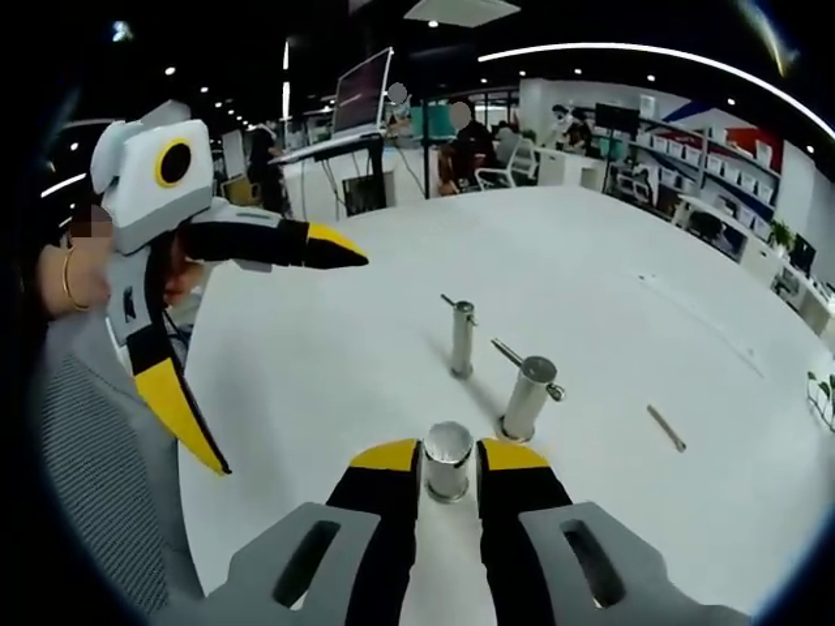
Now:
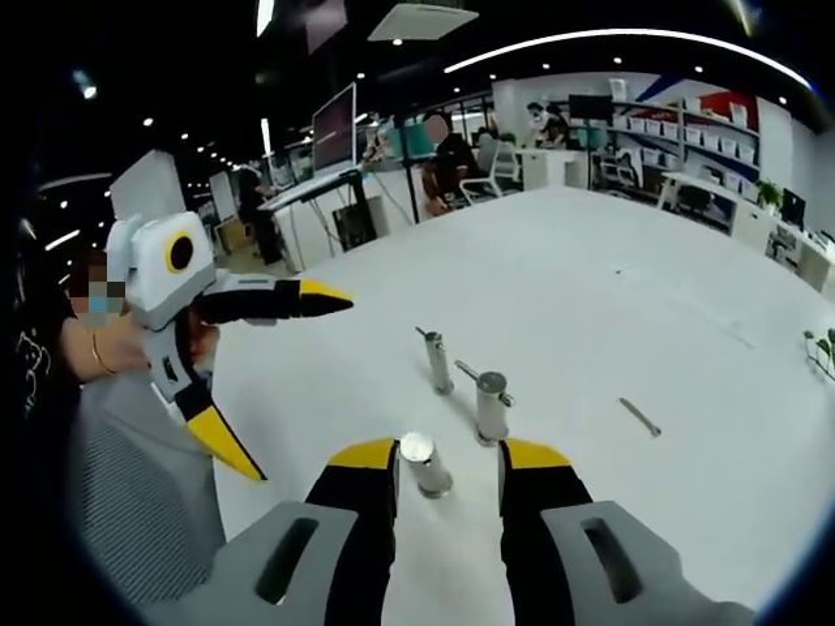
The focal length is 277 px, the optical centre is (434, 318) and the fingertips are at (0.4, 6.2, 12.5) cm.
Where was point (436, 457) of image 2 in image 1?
[467, 459]
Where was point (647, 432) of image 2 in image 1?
[672, 445]
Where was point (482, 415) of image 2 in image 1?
[513, 408]
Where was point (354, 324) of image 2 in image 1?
[361, 287]
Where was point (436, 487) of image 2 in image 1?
[452, 491]
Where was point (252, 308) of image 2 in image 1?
[247, 248]
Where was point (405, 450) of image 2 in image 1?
[432, 451]
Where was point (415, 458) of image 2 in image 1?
[445, 460]
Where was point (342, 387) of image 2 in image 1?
[340, 356]
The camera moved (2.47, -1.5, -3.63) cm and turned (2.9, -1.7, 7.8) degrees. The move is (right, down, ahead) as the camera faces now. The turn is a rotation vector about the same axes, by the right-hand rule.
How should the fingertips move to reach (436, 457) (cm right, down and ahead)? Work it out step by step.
In image 1: (467, 459)
Lens distortion: small
Corrected for the turn = (467, 459) rotated by (-2.9, 1.7, -7.8) degrees = (497, 471)
Shift in x = 497 − 436 = 61 px
Pixels from centre = 497 − 434 = 63 px
Depth = (focal length × move right − pixels from centre × move ahead) / shift = (277 × 2.47 − 63 × (-3.63)) / 61 = (684.19 − (-228.69)) / 61 = 912.88 / 61 = 15.0 cm
Right of the camera ≈ 0.1 cm
Down from the camera ≈ 8.2 cm
From the fingertips = (right, down, depth) − fingertips = (0.1, 8.2, 15.0) − (0.4, 6.2, 12.5) = (-0.3, 2.0, 2.5) cm
Between the fingers? no
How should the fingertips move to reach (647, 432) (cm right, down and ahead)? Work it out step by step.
In image 1: (672, 445)
Lens distortion: too large to triangulate
Depth by eye ≈ 16.6 cm
Right of the camera ≈ 17.7 cm
Down from the camera ≈ 9.5 cm
From the fingertips = (right, down, depth) − fingertips = (17.7, 9.5, 16.6) − (0.4, 6.2, 12.5) = (17.3, 3.3, 4.1) cm
Between the fingers? no
